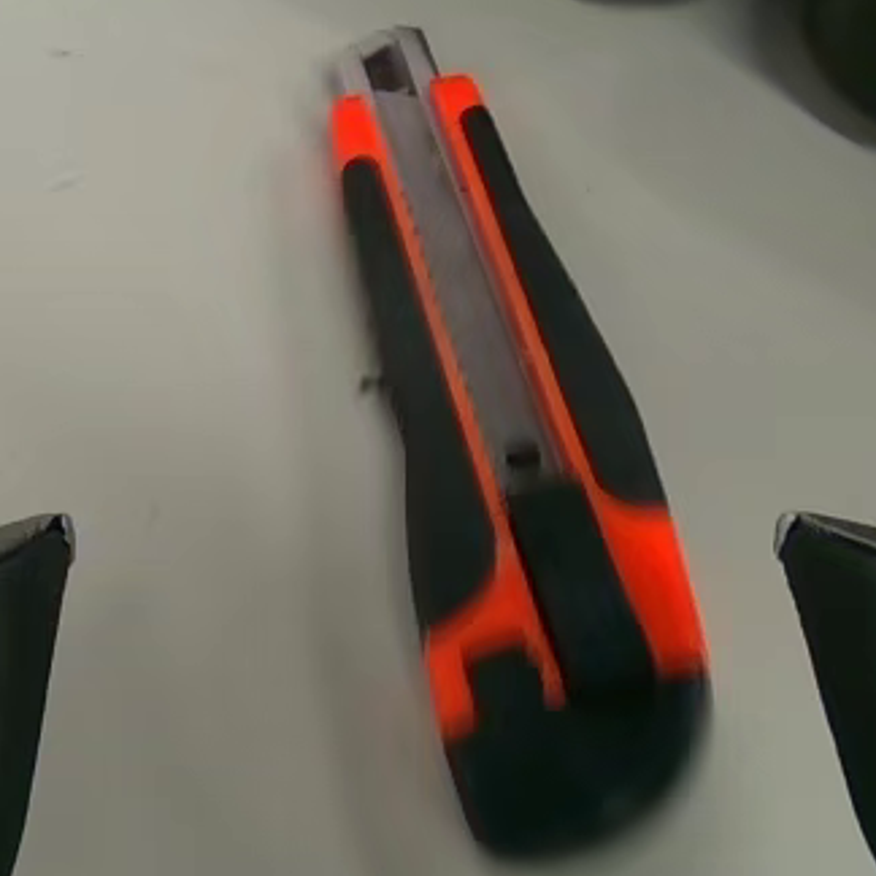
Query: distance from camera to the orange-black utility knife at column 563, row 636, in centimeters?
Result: 12.6 cm
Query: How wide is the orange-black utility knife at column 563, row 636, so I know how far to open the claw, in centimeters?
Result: 3.1 cm
